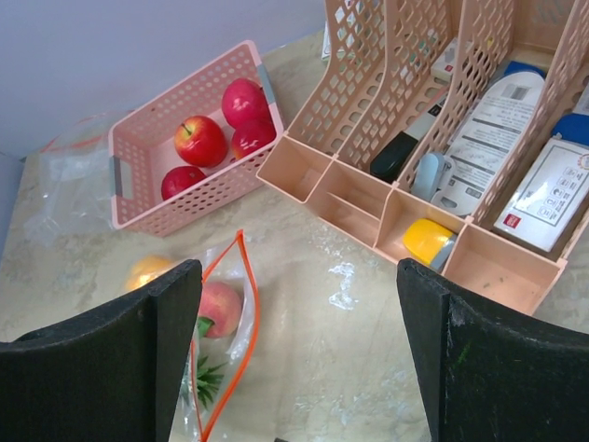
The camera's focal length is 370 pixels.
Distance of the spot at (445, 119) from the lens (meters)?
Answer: 0.399 meters.
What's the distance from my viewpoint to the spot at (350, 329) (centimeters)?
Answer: 43.4 centimeters.
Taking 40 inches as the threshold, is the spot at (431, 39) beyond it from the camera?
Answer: No.
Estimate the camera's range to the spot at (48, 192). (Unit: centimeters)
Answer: 79.1 centimeters.
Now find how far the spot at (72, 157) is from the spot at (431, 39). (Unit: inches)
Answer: 29.0 inches.
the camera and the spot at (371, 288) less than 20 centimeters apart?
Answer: No.
